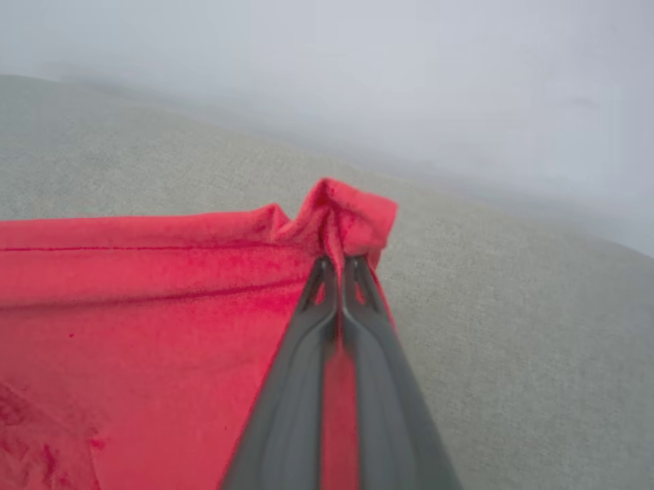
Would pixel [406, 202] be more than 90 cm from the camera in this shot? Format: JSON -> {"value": false}
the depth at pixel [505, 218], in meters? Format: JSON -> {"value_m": 0.354}
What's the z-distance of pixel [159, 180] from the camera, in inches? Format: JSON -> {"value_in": 14.5}
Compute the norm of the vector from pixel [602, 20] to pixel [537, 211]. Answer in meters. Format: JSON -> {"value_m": 0.270}
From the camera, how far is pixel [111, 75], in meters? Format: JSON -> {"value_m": 0.619}
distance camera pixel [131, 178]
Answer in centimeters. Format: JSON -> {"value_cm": 36.8}
